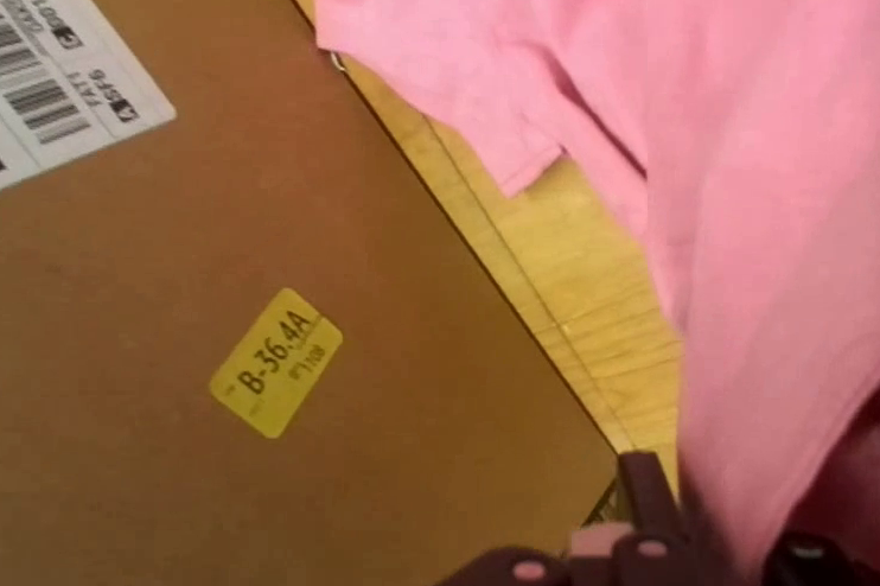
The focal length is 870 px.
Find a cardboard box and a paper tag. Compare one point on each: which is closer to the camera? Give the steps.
Cardboard box: at (64, 564), depth ~ 21.4 cm
Paper tag: at (263, 380), depth ~ 26.7 cm
Compare the depths: 21.4 < 26.7
Closer to the camera: cardboard box
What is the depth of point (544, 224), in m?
0.33
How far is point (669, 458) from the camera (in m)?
0.36
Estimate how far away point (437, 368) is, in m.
0.32
